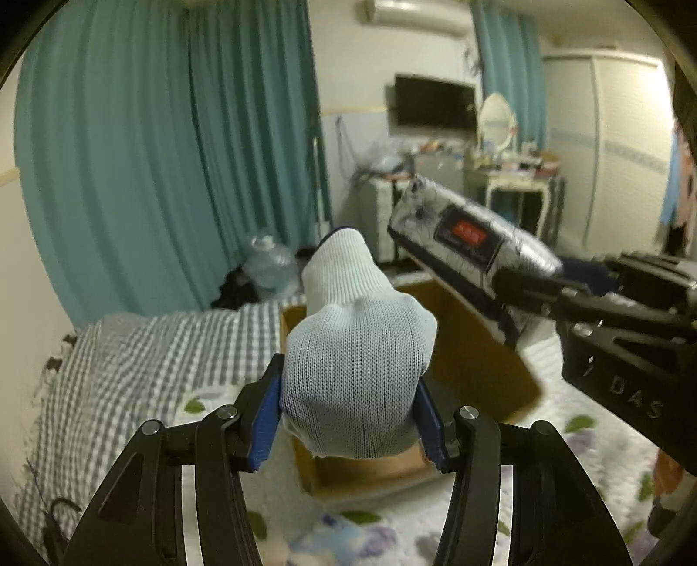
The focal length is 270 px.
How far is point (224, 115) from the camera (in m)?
1.516
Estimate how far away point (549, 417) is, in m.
0.251
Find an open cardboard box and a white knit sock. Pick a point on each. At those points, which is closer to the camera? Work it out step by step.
Open cardboard box: at (479, 362), depth ≈ 28.7 cm
White knit sock: at (355, 370), depth ≈ 9.0 cm
Compare the depths: 9.0 < 28.7
Closer: white knit sock
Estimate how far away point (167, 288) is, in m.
1.090
